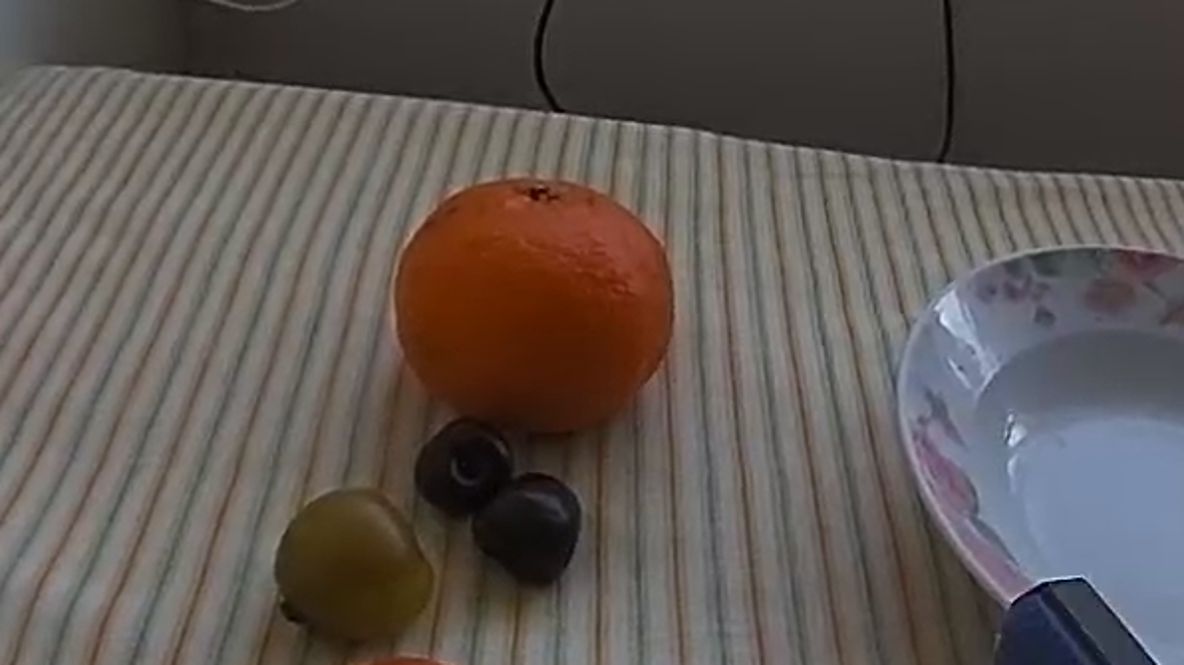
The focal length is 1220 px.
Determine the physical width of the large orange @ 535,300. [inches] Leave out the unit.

2.7

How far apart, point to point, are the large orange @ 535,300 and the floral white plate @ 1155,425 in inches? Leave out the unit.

7.3

